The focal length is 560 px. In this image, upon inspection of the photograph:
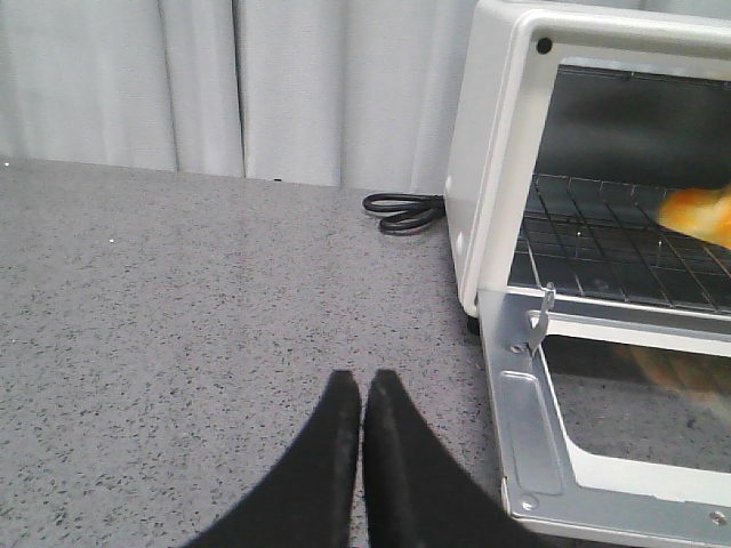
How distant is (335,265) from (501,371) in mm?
201

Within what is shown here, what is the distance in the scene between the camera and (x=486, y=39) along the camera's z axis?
380mm

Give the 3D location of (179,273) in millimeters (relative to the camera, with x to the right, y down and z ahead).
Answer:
(-142, 19, 427)

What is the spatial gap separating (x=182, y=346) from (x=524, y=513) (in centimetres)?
22.4

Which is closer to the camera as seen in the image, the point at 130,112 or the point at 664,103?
the point at 664,103

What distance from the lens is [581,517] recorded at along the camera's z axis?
21.2 centimetres

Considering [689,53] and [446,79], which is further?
[446,79]

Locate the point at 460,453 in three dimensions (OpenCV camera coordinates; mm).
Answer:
(48, 104, 284)

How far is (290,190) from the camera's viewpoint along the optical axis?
60.2 cm

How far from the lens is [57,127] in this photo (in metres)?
0.608

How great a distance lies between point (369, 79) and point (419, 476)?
1.741ft

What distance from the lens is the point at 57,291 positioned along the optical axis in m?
0.395

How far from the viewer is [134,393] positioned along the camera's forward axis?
0.309 meters

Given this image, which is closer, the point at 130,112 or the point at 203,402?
the point at 203,402

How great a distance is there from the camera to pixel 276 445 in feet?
0.924

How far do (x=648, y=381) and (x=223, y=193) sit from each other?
41.9cm

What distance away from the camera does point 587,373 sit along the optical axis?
1.139 feet

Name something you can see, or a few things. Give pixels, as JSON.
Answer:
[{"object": "black power cord", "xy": [402, 212]}]
